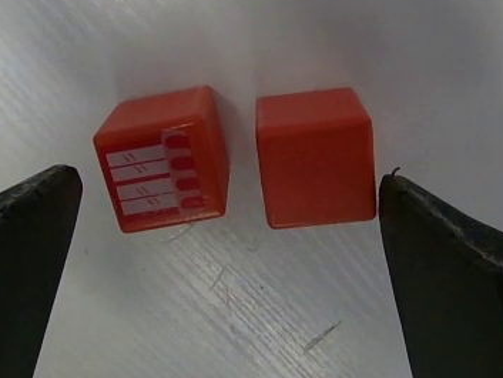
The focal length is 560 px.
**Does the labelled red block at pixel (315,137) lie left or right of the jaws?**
right

